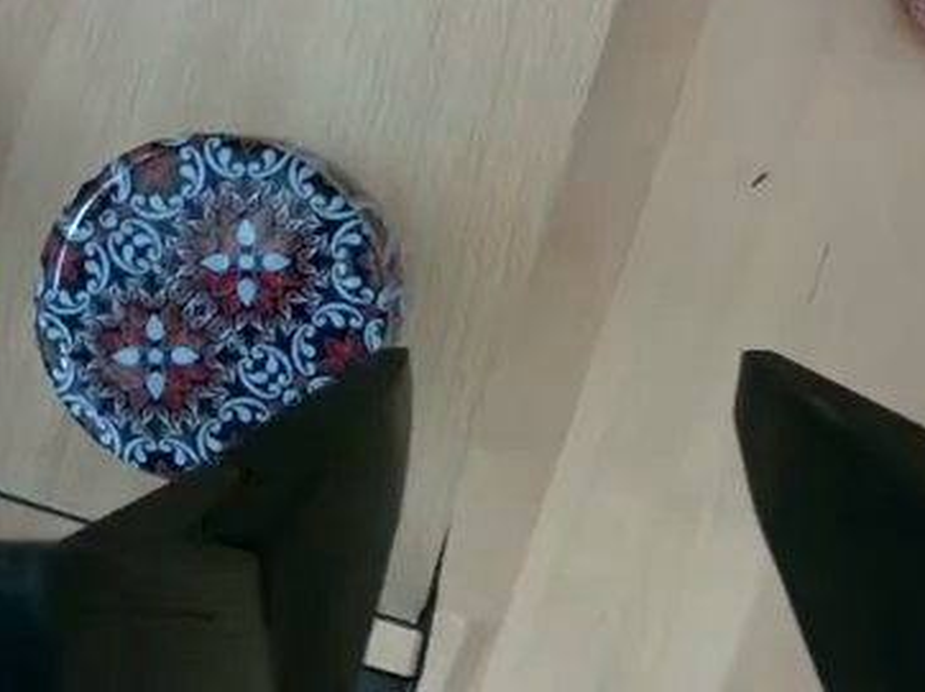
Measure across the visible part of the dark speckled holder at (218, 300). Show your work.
Physical size ≈ 6.2 cm
Edges: (51, 383), (349, 190)
Apparent size = √((349 - 51)² + (383 - 190)²) = 355 px
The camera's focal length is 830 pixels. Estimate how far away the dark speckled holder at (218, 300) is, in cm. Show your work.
Distance from the camera = focal length · physical size / apparent size = 830 · 6.2 / 355 = 14.5 cm
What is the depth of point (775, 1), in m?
0.322
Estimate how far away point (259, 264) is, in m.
0.138
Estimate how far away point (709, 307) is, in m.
0.331
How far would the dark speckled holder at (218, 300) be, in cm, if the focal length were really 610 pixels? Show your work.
Distance from the camera = focal length · physical size / apparent size = 610 · 6.2 / 355 = 10.7 cm
